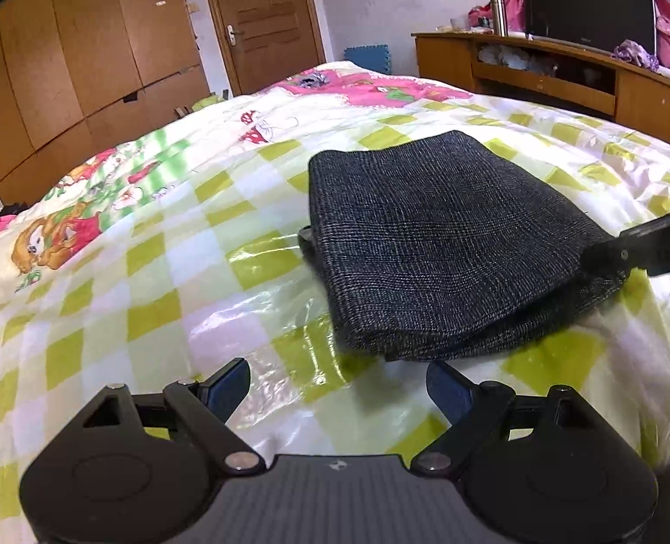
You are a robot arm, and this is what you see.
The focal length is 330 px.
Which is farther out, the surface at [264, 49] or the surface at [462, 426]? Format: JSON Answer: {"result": "surface at [264, 49]"}
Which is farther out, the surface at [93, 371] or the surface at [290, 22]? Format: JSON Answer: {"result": "surface at [290, 22]"}
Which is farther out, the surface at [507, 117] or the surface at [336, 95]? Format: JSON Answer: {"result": "surface at [336, 95]"}
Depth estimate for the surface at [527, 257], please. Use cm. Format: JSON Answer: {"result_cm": 18.6}
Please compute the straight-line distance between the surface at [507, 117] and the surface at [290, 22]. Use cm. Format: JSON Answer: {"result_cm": 256.4}
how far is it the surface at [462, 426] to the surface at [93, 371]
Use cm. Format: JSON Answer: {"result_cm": 27.4}
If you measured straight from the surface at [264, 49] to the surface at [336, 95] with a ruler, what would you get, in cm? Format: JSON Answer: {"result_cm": 218.7}
